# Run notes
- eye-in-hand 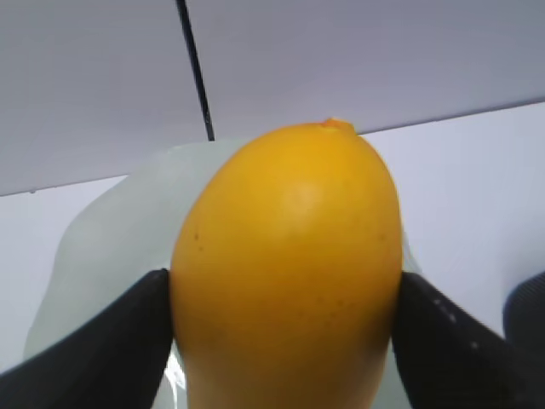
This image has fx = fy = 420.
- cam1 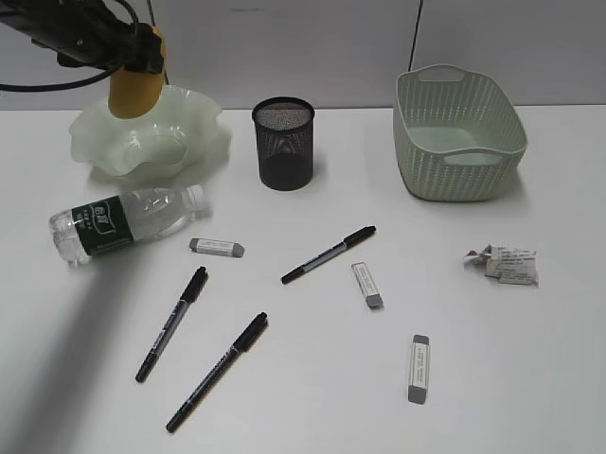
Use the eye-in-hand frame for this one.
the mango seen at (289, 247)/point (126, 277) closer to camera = The mango seen at (289, 247).
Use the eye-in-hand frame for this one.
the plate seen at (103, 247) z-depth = 25.1 cm.
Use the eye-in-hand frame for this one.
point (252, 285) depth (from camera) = 8.9 cm.
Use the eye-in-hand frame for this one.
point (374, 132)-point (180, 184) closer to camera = Point (180, 184).
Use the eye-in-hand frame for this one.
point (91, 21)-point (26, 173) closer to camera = Point (91, 21).
